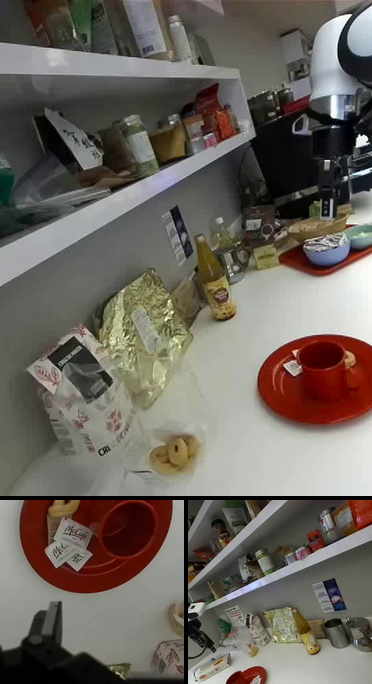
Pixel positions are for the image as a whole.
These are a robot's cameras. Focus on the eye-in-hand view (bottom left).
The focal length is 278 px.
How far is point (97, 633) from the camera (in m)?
0.615
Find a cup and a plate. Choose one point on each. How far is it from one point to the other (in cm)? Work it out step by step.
Cup: pixel (128, 528), depth ≈ 47.4 cm
Plate: pixel (92, 584), depth ≈ 52.9 cm
Gap in the image plane ≈ 11.3 cm
Depth gap = 52.9 - 47.4 = 5.5 cm
Total distance = √(gap in the image plane² + depth gap²) = √(11.3² + 5.5²) = 12.6 cm
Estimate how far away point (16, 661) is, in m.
0.110
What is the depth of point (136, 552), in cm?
41.7
